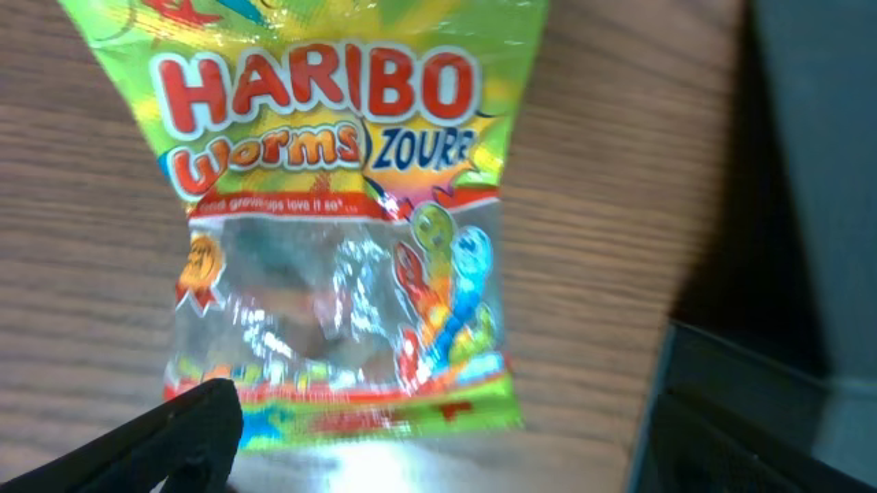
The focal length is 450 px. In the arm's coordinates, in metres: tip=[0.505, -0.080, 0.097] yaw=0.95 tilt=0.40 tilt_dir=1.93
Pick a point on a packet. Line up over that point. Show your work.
Packet: at (324, 108)
Spot straight below the gripper: (395, 315)
Gap right in the picture ≈ -0.024 m
Gap up in the picture ≈ 0.075 m
Picture right, in the arm's axes = (cos(yaw), sin(yaw)) = (cos(0.95), sin(0.95)) = (0.582, 0.813)
Picture up, in the arm's axes = (-sin(yaw), cos(yaw)) = (-0.813, 0.582)
Move = gap right × picture right + gap up × picture up = -0.024 × (0.582, 0.813) + 0.075 × (-0.813, 0.582) = (-0.075, 0.024) m
Goal = tip + move = (0.505, -0.080) + (-0.075, 0.024) = (0.430, -0.056) m
Length of the move = √((-0.075)² + 0.024²) = 0.079 m
Lined up already (within 0.02 m)? 0.079 ≥ 0.02, so no
